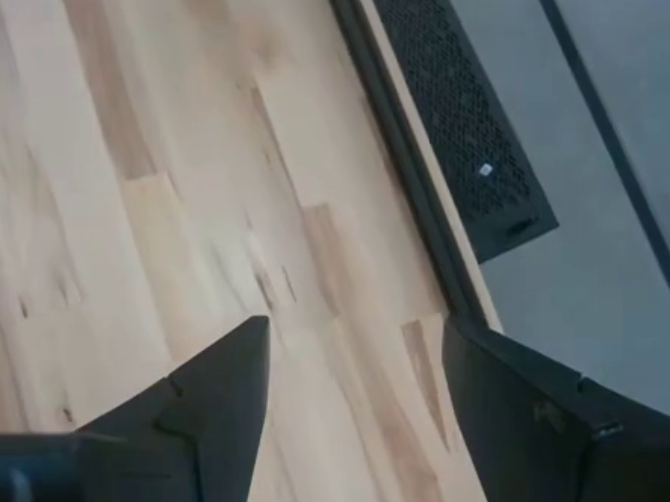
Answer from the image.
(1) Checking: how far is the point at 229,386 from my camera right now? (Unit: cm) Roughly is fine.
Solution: 7 centimetres
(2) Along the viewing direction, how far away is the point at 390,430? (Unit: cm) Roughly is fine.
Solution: 39 centimetres
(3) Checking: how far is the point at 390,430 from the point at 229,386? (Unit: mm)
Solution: 341 millimetres
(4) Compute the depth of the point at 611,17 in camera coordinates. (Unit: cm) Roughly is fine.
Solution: 191 centimetres
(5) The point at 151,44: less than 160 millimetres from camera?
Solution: nope
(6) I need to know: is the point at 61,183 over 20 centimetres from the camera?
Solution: yep
